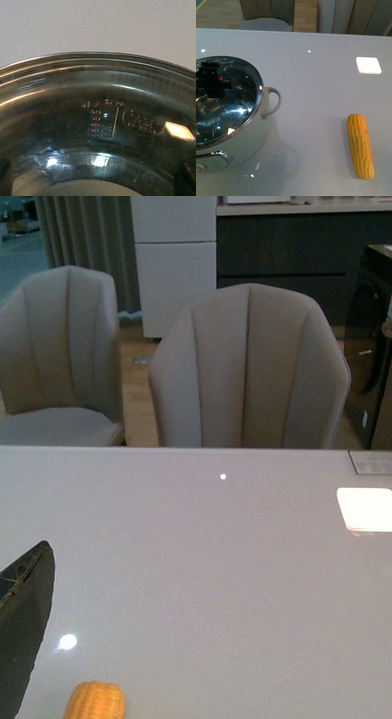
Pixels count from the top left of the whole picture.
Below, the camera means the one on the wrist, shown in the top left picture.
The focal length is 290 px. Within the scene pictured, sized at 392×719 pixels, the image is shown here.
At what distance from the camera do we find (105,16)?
1.312 ft

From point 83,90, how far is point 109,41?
0.217 m

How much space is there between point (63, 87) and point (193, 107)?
7.5cm

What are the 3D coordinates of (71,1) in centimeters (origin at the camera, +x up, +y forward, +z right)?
(14.0, 41.8, -3.9)

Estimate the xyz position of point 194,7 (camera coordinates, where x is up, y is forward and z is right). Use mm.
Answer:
(124, 414, 132)

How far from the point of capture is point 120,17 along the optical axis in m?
0.400

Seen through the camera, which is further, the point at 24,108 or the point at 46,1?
the point at 46,1

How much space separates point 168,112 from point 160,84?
0.054 feet

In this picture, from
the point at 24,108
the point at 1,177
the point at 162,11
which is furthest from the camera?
the point at 162,11

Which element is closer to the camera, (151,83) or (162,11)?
(151,83)

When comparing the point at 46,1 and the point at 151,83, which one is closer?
the point at 151,83

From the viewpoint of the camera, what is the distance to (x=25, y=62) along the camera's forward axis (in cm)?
16.8

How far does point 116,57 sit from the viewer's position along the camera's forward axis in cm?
17.5

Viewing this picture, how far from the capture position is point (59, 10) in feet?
1.330

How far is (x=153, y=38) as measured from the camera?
0.378 metres

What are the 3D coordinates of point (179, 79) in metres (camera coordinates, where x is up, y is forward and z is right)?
(0.011, 0.171, 0.046)

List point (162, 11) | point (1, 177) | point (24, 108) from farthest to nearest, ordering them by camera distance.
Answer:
point (162, 11)
point (24, 108)
point (1, 177)

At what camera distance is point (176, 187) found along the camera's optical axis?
0.303 feet

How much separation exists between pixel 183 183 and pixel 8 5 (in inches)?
15.32

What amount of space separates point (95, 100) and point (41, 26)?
0.250 meters

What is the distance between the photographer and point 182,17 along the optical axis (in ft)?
1.321

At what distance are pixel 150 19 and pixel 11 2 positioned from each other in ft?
0.654

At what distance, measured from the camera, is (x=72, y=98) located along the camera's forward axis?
0.550 ft
